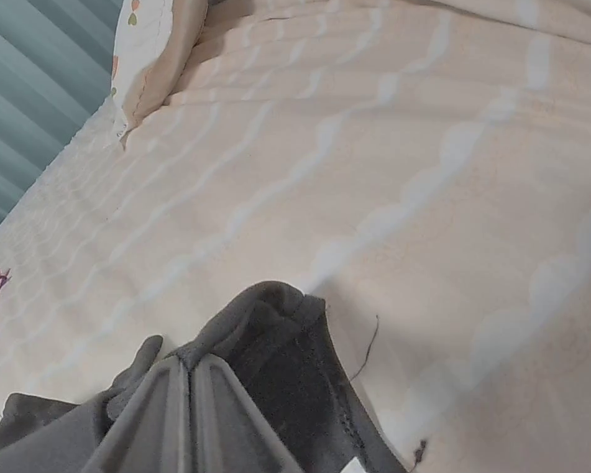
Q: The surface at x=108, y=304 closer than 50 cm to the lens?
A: yes
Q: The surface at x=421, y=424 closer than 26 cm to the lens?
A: yes
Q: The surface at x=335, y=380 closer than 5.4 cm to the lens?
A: no
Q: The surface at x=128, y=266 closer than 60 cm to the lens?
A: yes
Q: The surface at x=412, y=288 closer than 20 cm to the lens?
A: yes
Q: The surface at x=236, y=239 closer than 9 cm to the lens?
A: no
